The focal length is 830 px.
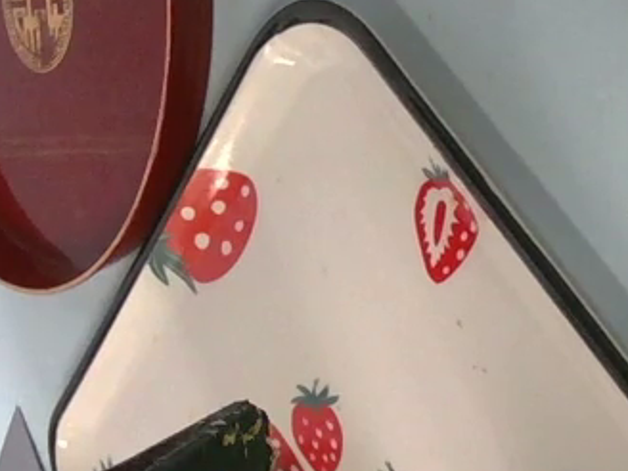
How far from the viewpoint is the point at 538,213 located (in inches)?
10.78

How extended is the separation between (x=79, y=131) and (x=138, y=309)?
0.333 ft

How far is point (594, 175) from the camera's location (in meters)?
0.257

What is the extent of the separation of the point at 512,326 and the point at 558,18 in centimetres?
10.5

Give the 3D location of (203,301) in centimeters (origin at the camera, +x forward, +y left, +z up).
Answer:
(41.8, 5.0, -3.3)

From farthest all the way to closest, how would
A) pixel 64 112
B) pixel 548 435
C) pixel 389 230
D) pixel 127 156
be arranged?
1. pixel 64 112
2. pixel 127 156
3. pixel 389 230
4. pixel 548 435

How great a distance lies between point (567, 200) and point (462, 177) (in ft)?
0.120

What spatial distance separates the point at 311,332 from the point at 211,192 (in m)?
0.079

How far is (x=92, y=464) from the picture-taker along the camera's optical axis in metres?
0.512

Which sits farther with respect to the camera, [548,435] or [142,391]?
[142,391]

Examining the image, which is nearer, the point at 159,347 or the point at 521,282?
the point at 521,282

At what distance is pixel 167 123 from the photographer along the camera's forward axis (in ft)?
1.257

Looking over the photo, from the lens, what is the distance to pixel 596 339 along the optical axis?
0.246m

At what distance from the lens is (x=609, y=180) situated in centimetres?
25.3

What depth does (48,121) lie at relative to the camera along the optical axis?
0.499 metres

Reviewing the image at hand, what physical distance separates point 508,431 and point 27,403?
1.240ft

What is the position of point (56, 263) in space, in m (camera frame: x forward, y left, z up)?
(0.503, 0.138, -0.017)

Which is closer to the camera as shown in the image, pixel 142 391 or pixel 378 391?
pixel 378 391

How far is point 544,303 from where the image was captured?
0.894ft

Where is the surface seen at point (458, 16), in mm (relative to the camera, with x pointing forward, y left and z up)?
(291, -51, 76)

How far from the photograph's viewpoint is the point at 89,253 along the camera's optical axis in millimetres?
480

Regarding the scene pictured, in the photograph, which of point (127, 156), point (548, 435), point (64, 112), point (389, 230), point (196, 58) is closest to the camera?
point (548, 435)
